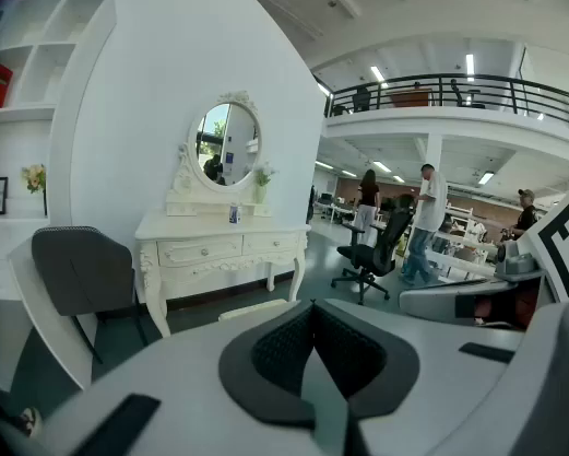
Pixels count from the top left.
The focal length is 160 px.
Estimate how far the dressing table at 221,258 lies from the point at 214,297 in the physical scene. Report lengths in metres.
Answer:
The distance is about 0.708m.
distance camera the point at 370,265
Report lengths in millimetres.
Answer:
Looks like 1395mm.
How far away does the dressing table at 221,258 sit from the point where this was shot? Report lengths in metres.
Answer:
The camera is 0.816m from the dressing table at 221,258.
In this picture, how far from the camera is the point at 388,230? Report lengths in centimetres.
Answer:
The depth is 128.3cm.
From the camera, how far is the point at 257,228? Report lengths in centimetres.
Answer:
Roughly 89.1cm.
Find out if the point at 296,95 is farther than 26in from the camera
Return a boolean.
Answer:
True
